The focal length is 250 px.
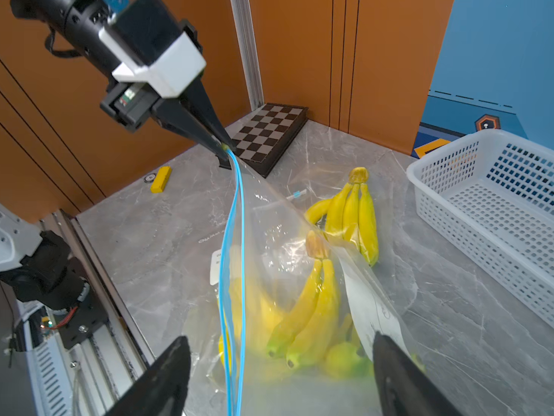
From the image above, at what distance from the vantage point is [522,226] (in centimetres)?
48.0

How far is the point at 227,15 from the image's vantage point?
80.8 centimetres

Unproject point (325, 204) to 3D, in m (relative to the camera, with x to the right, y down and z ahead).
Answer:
(0.106, -0.007, 0.548)

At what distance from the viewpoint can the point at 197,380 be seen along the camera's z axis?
0.390 m

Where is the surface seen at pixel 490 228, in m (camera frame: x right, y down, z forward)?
(0.418, 0.036, 0.487)

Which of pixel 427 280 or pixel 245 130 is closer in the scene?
pixel 427 280

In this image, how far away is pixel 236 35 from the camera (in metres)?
0.857

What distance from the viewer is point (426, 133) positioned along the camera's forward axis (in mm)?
640

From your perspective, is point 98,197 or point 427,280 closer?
point 427,280

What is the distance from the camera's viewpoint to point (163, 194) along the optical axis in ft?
2.288

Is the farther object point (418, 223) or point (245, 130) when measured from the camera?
point (245, 130)

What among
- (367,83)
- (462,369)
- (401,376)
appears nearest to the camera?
(401,376)

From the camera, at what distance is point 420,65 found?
568 mm

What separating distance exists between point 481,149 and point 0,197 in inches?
43.68

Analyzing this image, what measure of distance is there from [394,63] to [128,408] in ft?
2.397

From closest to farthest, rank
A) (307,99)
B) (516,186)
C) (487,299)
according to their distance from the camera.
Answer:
(487,299) < (516,186) < (307,99)

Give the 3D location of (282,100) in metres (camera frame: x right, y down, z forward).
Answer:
(0.020, -0.376, 0.949)

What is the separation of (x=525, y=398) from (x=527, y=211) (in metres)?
0.341

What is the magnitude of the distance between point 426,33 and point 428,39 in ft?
0.046

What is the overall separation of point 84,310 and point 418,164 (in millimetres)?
684

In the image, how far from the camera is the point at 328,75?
2.468 ft

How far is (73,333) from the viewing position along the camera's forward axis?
459mm

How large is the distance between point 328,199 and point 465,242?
0.277 meters
